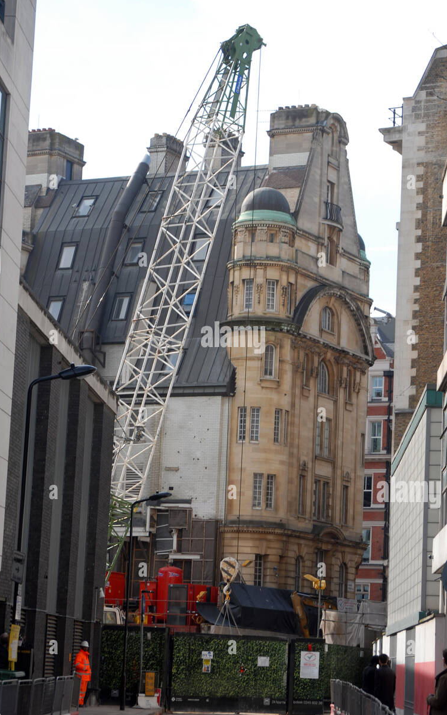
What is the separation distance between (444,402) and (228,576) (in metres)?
36.4

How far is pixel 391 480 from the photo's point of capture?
4346 cm

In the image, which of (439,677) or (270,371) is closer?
(439,677)

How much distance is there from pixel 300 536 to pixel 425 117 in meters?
33.9

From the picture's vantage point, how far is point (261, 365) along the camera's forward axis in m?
73.5

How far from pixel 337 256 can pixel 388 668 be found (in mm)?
60056

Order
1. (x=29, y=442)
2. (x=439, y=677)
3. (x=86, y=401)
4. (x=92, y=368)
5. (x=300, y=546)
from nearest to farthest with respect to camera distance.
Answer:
(x=439, y=677)
(x=92, y=368)
(x=29, y=442)
(x=86, y=401)
(x=300, y=546)

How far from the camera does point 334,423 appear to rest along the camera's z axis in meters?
78.1

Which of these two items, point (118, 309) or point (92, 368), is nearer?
point (92, 368)

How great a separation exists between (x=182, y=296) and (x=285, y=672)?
123 ft

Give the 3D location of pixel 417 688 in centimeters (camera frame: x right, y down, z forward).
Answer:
(423, 722, 2731)

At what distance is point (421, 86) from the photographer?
45104 mm

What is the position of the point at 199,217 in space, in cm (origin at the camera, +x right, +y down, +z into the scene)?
(-143, -851, 7632)

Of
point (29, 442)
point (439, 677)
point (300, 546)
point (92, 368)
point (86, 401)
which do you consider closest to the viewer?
point (439, 677)

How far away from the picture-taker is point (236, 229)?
247 feet

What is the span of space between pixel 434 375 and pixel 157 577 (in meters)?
30.3

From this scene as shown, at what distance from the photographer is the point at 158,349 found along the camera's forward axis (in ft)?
245

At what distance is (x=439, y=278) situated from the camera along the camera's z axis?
42.9 m

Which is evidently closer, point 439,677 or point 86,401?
point 439,677

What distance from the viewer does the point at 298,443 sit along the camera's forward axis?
7456 centimetres

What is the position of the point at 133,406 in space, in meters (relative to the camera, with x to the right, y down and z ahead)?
(-5.27, 2.91, 73.78)

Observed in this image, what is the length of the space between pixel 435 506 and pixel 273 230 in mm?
45749

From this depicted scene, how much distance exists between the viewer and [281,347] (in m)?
74.0
